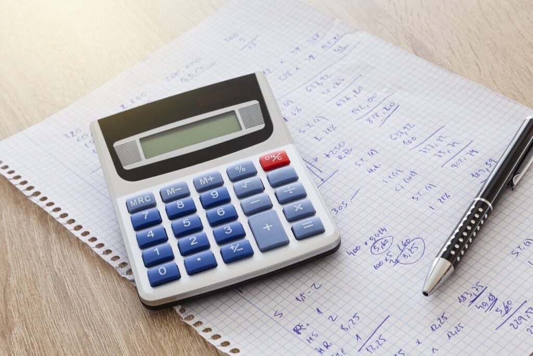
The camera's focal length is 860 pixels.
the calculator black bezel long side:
0.095m
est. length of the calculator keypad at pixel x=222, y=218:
0.093m
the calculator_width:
0.132m
